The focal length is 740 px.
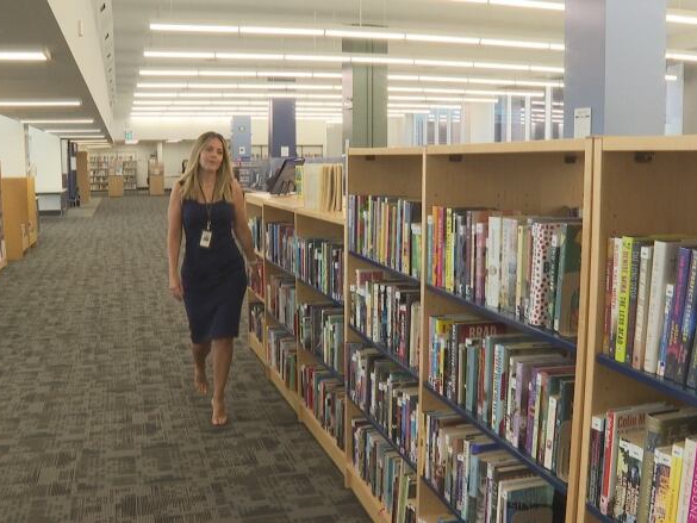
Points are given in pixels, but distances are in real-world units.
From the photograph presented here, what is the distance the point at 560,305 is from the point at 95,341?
5.19 m

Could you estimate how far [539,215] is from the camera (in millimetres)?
2511

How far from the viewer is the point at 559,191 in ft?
8.18

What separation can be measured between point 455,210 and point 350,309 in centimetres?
122

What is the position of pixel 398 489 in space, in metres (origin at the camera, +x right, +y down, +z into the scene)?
(0.20, 0.91, 2.95)

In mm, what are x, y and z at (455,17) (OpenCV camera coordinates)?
(1634, -3720, 11260)

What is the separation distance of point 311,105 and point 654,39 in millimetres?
18159

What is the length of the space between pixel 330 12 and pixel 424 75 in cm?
406

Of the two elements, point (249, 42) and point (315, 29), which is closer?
point (315, 29)

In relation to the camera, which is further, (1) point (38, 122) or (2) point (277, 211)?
(1) point (38, 122)

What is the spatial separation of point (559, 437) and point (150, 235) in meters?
13.5

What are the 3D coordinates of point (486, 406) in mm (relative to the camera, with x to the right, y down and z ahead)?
(419, 441, 2241)

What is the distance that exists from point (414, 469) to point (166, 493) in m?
1.27

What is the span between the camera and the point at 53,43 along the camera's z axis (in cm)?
466

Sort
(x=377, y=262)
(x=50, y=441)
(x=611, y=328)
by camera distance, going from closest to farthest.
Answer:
(x=611, y=328), (x=377, y=262), (x=50, y=441)

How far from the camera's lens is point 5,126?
14.8 meters

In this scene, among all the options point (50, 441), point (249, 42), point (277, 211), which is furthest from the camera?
point (249, 42)

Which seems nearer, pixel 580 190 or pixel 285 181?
pixel 580 190

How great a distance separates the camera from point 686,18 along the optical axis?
761cm

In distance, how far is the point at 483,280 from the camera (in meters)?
2.24

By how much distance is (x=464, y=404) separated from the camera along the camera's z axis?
2392 mm

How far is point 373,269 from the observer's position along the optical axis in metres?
3.41

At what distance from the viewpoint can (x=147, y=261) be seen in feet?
35.9
